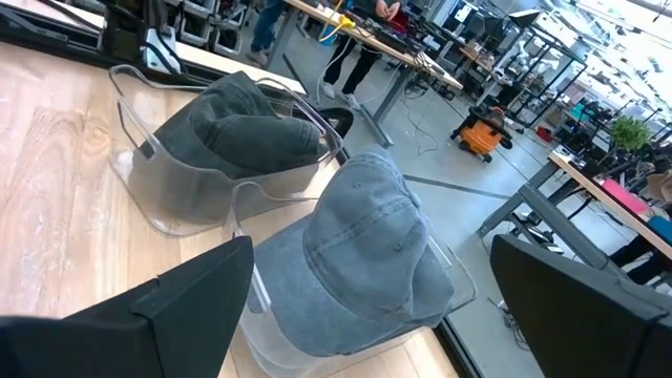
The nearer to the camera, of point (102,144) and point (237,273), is point (237,273).
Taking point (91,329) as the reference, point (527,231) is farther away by 243.2 centimetres.
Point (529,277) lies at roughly 8.7 centimetres from the camera.
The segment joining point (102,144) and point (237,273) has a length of 40.1 centimetres.
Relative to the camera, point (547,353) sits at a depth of 8.1 centimetres.
